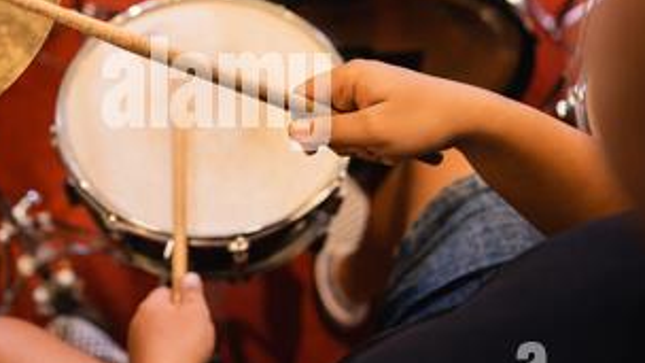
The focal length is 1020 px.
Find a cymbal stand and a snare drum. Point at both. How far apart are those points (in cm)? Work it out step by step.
Cymbal stand: at (20, 240), depth ≈ 148.7 cm
Snare drum: at (221, 153), depth ≈ 118.3 cm
Difference in the image plane ≈ 32.2 cm
Depth difference = 148.7 − 118.3 = 30.4 cm
Straight-line distance = √(difference in the image plane² + depth difference²) = √(32.2² + 30.4²) = 44.3 cm
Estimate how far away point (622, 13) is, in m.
0.733
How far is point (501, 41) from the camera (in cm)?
146.1
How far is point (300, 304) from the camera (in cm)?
155.6
